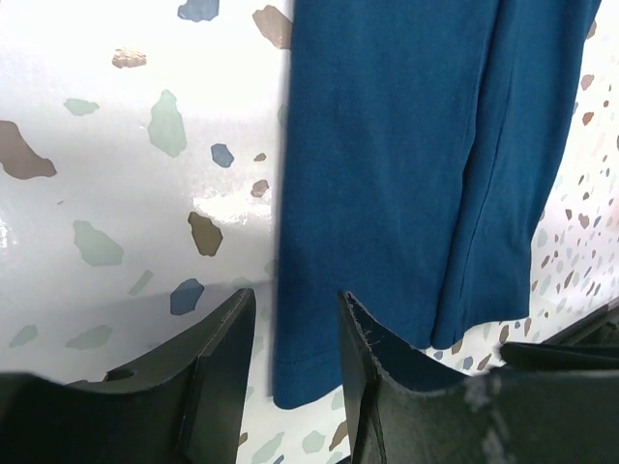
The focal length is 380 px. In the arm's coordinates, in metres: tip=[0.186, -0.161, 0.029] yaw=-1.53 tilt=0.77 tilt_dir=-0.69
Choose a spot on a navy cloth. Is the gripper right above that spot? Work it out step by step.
Navy cloth: pixel (422, 159)
Spot straight below the gripper: (268, 277)
Error right in the image ≈ 0.089 m
Error up in the image ≈ 0.047 m
Image right, in the arm's axes = (cos(yaw), sin(yaw)) = (cos(-1.53), sin(-1.53)) = (0.041, -0.999)
Image up, in the arm's axes = (-sin(yaw), cos(yaw)) = (0.999, 0.041)
Move = error right × image right + error up × image up = 0.089 × (0.041, -0.999) + 0.047 × (0.999, 0.041) = (0.051, -0.087) m
Target = tip + move = (0.186, -0.161) + (0.051, -0.087) = (0.237, -0.248) m
Length of the move = √(0.051² + (-0.087)²) = 0.101 m
Lined up (within 0.02 m)? 0.101 ≥ 0.02, so no
